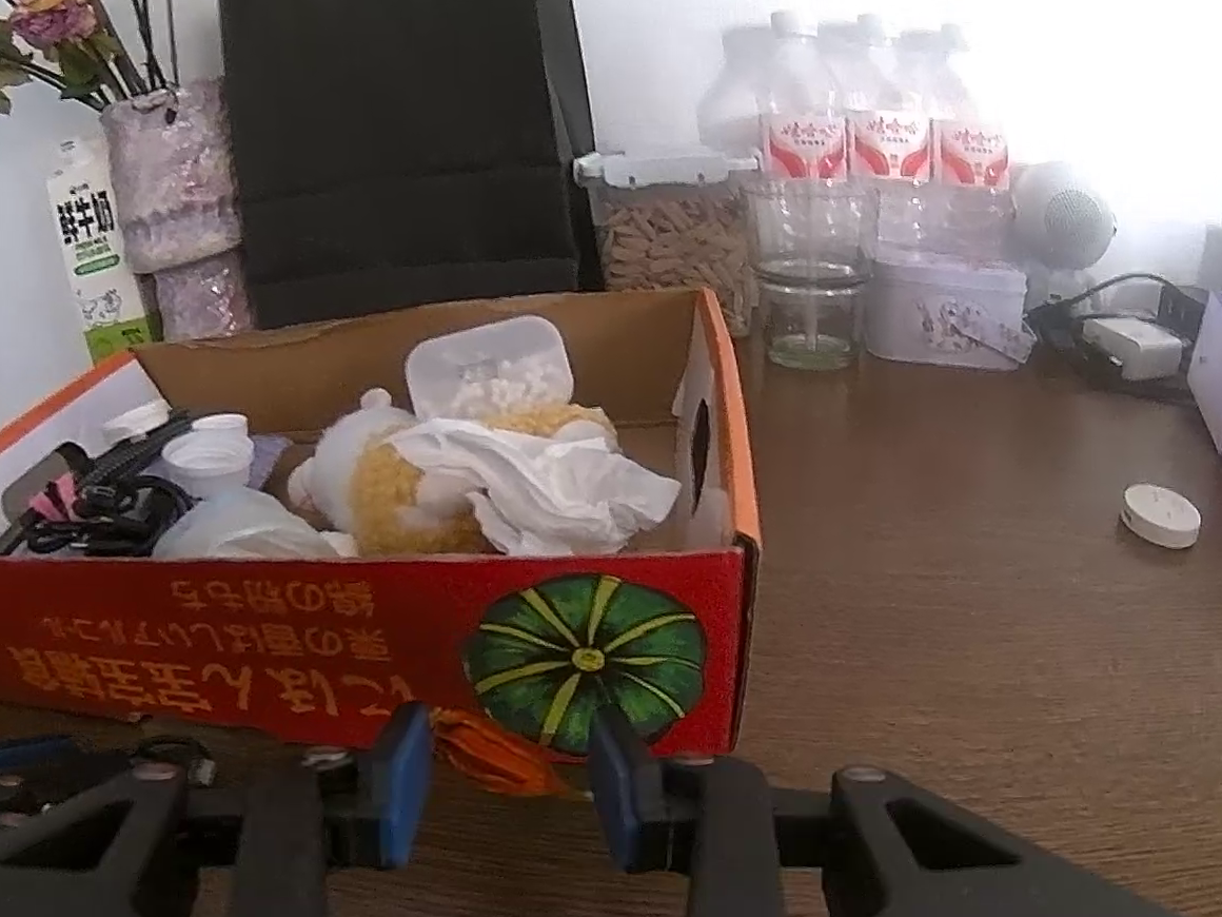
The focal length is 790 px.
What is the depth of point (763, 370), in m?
0.449
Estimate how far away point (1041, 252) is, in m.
0.436
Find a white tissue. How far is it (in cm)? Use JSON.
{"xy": [546, 495], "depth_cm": 22.4}
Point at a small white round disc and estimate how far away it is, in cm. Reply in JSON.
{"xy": [1154, 510], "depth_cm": 25.2}
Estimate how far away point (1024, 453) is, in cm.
32.6
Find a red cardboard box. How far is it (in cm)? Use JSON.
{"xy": [288, 648], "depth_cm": 20.2}
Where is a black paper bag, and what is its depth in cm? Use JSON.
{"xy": [405, 63], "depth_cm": 45.3}
